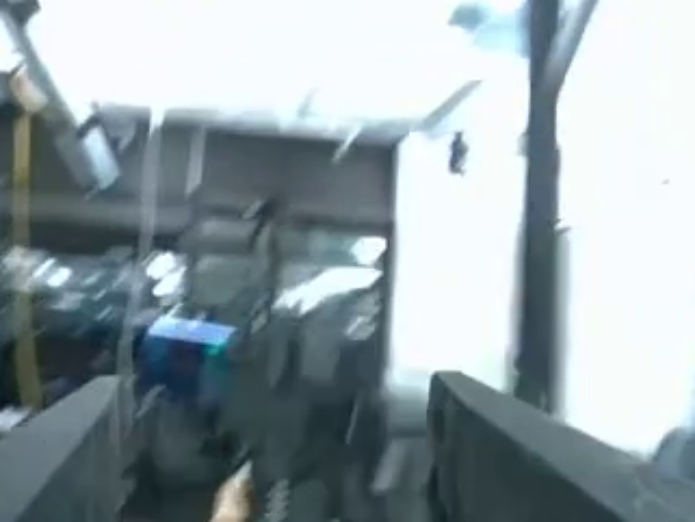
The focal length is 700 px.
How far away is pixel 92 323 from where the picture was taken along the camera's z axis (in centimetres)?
468.0

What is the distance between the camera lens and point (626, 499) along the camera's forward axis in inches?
2.84

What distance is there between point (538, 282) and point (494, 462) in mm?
674

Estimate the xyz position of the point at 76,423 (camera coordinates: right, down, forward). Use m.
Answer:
(-0.033, 0.020, 0.080)

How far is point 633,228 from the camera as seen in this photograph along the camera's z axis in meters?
4.857

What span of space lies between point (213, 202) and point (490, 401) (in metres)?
5.164

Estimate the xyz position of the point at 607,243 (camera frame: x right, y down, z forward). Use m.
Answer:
(1.626, -0.105, 4.852)

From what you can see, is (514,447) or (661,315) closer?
(514,447)

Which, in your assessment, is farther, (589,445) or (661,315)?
(661,315)

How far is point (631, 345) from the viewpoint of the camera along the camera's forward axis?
471.4 cm

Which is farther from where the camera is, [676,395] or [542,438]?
[676,395]

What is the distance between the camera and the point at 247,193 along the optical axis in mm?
5223

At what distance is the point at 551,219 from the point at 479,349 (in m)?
4.673

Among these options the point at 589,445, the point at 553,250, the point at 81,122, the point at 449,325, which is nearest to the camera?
the point at 589,445

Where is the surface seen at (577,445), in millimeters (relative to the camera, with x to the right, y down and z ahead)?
(26, 21, 85)

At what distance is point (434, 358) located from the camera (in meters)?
5.253

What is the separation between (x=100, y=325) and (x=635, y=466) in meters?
4.953

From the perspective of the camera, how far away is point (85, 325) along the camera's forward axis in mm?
4664

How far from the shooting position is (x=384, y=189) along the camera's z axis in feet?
17.967

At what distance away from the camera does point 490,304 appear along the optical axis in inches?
213.03

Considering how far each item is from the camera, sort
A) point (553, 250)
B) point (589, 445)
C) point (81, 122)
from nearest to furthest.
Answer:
point (589, 445)
point (553, 250)
point (81, 122)

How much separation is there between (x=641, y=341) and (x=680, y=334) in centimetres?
24.6

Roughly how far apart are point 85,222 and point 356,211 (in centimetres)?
201.2
